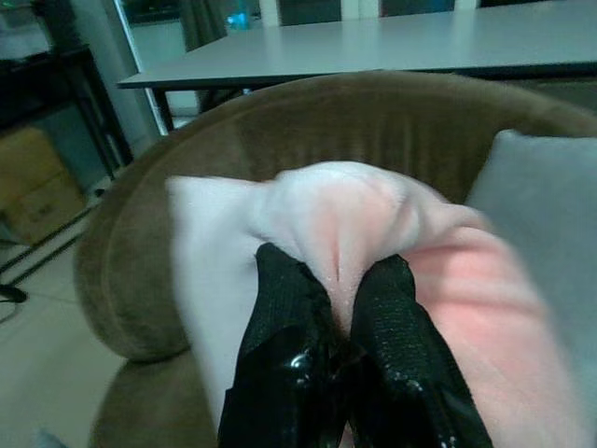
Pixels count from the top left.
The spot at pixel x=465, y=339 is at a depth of 10.2 cm.
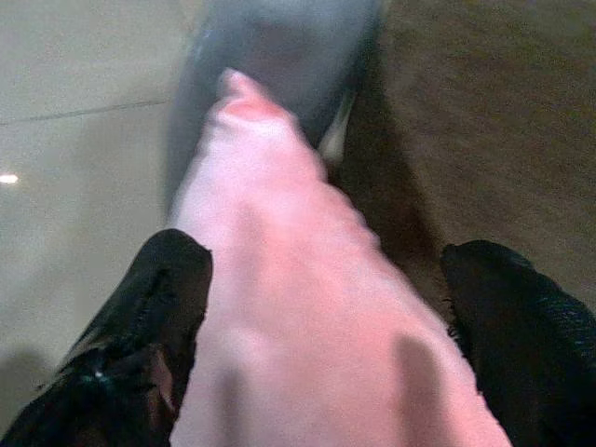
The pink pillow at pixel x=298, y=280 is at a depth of 17.9 cm.
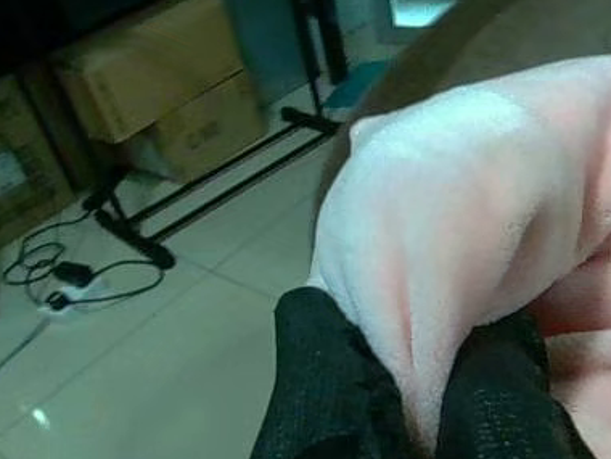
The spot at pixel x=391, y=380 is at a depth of 6.5 cm.
